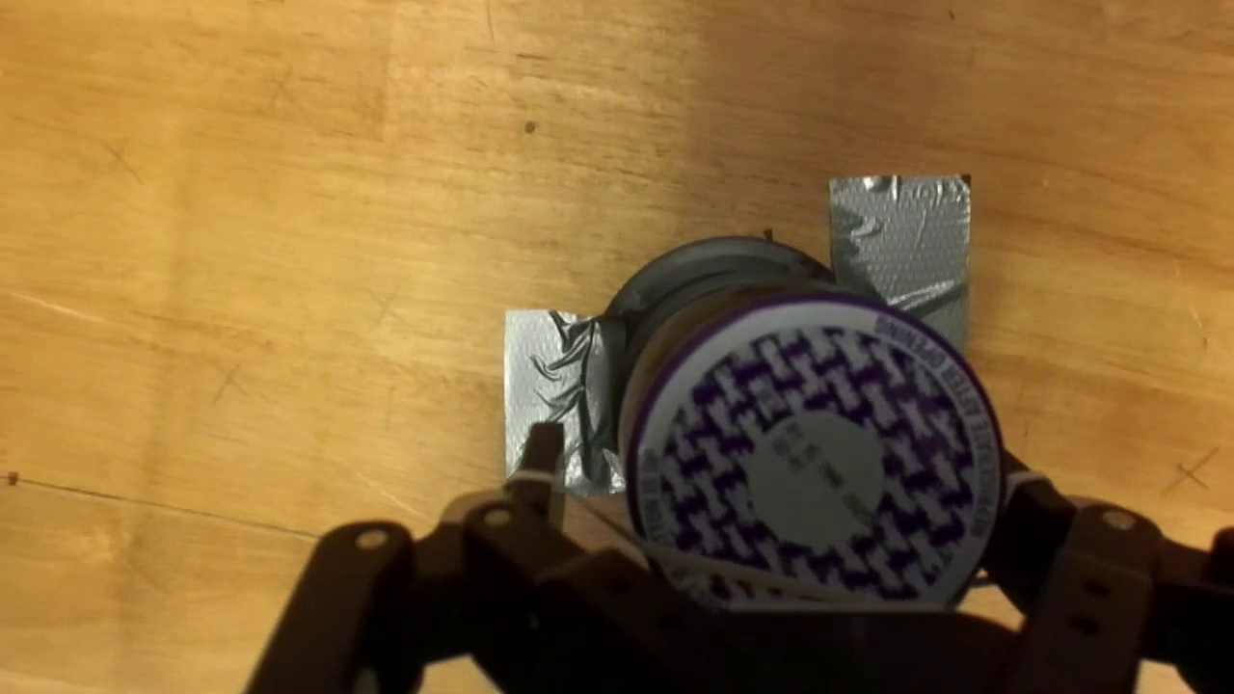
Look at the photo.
- What's the distance to the purple-edged lid at pixel [816, 446] from the camera position? (Unit: cm)
- 13.2 cm
- Would a 3 cm slot accommodate the purple-edged lid at pixel [816, 446] widthwise? Write 1 for yes and 0 for no.
- 0
